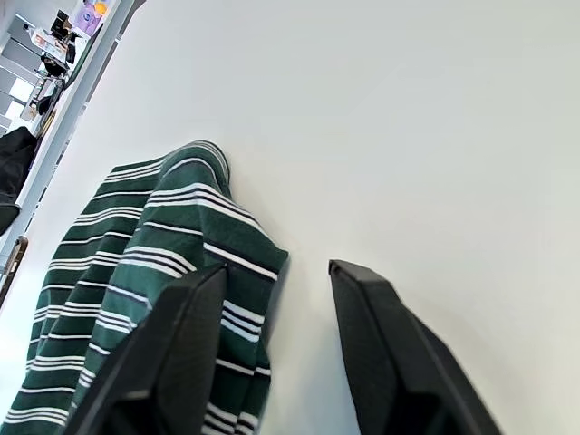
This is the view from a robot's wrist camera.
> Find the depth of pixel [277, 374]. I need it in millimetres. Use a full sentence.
The distance between the lens and pixel [277, 374] is 107 mm.
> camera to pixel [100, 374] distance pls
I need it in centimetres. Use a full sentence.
Looking through the camera, pixel [100, 374] is about 6.1 cm away.
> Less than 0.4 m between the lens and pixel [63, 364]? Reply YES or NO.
YES
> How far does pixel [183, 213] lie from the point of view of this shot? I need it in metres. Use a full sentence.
From where the picture was taken, pixel [183, 213] is about 0.128 m away.
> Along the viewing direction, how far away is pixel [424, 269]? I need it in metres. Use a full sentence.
The distance from the camera to pixel [424, 269] is 0.094 m.
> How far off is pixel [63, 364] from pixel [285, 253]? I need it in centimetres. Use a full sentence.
Measured point to point, pixel [285, 253] and pixel [63, 364] are 17.6 cm apart.
